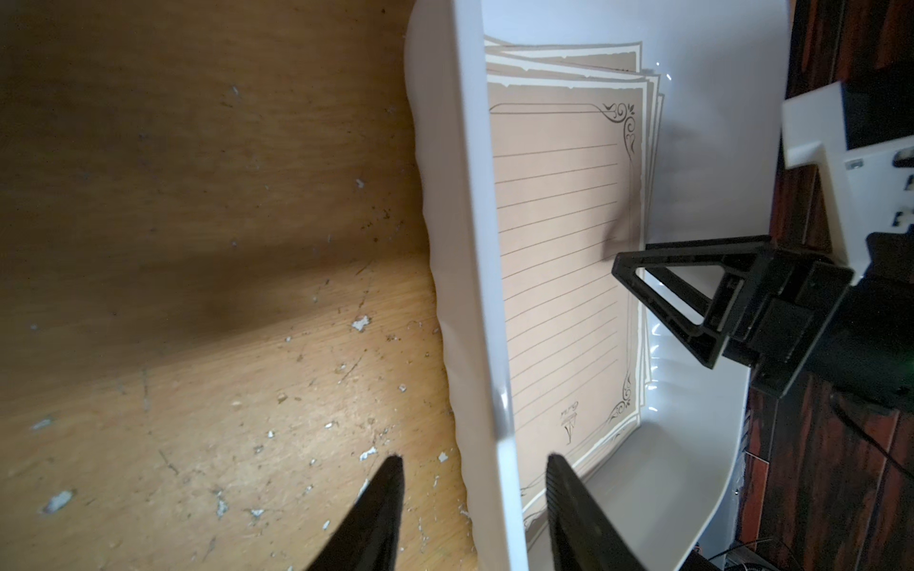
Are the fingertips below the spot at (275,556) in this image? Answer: no
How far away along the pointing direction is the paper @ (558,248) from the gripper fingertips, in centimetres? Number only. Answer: 12.6
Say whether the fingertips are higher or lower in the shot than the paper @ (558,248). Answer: lower
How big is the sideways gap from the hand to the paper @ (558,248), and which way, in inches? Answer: 2.2 to the right
